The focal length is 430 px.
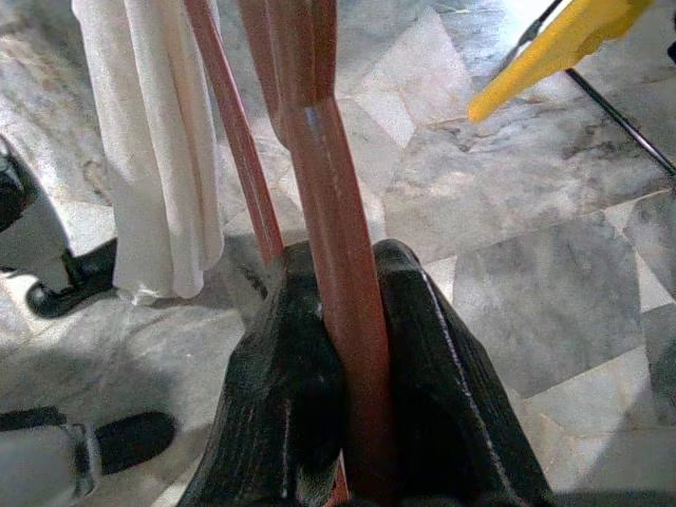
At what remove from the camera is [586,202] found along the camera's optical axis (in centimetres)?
95.9

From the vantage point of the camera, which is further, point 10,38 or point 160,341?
point 10,38

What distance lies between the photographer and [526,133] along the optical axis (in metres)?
0.990

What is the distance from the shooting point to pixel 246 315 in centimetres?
72.4

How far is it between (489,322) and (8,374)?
81.0 cm

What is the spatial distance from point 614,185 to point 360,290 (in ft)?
3.742

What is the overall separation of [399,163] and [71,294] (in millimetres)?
644

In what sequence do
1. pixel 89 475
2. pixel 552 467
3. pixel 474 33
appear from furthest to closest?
1. pixel 474 33
2. pixel 552 467
3. pixel 89 475

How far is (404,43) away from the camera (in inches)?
39.24

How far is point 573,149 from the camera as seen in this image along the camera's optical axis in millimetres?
1002

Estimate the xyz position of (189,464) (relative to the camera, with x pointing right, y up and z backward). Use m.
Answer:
(-0.228, -0.330, -0.647)

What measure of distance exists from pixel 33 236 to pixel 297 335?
0.502m

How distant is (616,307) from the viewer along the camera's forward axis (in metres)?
0.890

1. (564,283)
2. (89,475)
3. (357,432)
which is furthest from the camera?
(564,283)

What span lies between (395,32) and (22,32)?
2.529 ft

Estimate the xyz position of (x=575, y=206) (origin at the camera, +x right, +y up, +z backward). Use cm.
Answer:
(53.2, 9.6, -94.9)

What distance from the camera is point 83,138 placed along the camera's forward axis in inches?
30.13

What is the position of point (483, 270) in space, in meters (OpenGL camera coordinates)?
(0.291, -0.044, -0.855)

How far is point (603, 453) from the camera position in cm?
79.6

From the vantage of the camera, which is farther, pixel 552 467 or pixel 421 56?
pixel 421 56

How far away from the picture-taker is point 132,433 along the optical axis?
24.26 inches

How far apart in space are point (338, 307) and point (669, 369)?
1.088 meters

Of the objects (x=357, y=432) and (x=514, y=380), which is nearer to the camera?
(x=357, y=432)
